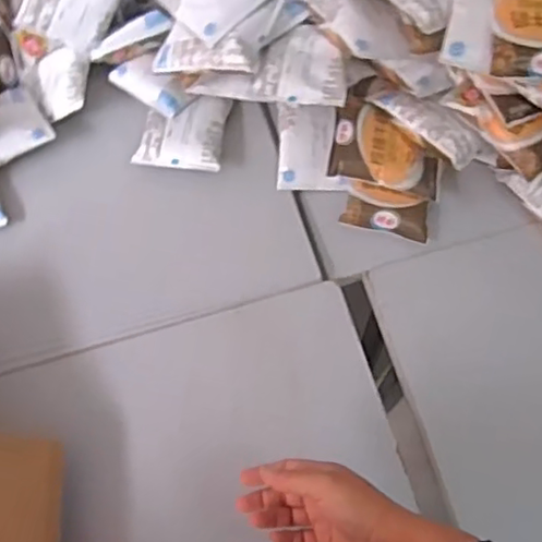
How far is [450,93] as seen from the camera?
0.739 metres

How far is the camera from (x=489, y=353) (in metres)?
0.733

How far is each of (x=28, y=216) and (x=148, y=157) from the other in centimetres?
15.2

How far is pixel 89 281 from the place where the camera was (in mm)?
734

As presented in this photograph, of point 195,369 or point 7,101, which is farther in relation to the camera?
point 7,101

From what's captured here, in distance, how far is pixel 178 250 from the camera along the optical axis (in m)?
0.740

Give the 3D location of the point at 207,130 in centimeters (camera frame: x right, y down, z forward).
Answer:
(-7.2, -15.2, 78.0)

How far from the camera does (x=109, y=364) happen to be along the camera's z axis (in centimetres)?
68.5

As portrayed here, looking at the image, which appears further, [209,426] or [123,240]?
[123,240]

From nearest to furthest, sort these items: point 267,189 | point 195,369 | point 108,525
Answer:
point 108,525, point 195,369, point 267,189

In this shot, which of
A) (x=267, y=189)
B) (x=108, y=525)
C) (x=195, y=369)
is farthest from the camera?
(x=267, y=189)

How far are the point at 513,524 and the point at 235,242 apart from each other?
41.4cm

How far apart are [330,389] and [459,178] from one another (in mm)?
301

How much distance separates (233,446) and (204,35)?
0.427 m

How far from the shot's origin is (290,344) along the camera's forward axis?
0.706 meters

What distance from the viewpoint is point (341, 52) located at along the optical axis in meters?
0.738

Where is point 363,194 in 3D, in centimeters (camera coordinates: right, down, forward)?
(10.0, -7.9, 75.8)

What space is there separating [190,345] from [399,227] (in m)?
0.262

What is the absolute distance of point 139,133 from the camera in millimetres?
797

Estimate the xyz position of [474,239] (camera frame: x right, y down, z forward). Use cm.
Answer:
(22.5, -3.1, 76.4)

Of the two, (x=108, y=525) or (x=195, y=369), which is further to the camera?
(x=195, y=369)

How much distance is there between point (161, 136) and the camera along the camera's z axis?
78.0 cm

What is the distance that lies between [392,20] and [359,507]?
0.508 m
